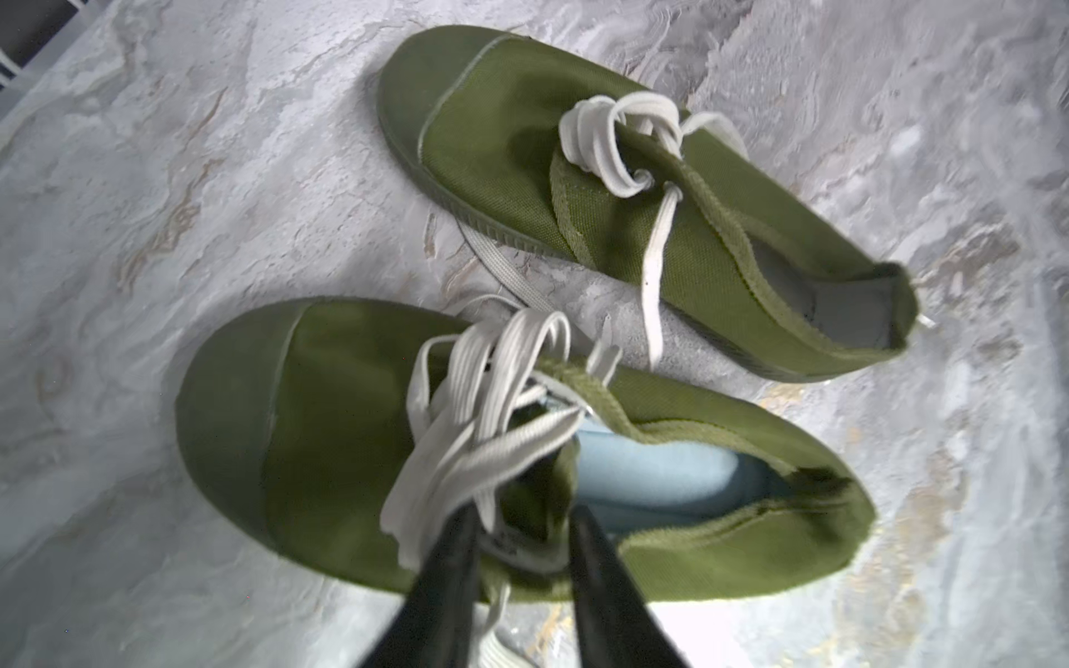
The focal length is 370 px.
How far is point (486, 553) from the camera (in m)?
0.102
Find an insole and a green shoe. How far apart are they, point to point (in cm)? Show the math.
Insole: at (681, 483), depth ≈ 15.3 cm
Green shoe: at (514, 128), depth ≈ 17.0 cm
Gap across the image ≈ 16.0 cm
Depth gap = 17.0 − 15.3 = 1.7 cm
Total distance = √(gap across the image² + depth gap²) = √(16.0² + 1.7²) = 16.1 cm
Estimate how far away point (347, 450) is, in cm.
12.8
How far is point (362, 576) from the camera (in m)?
0.128
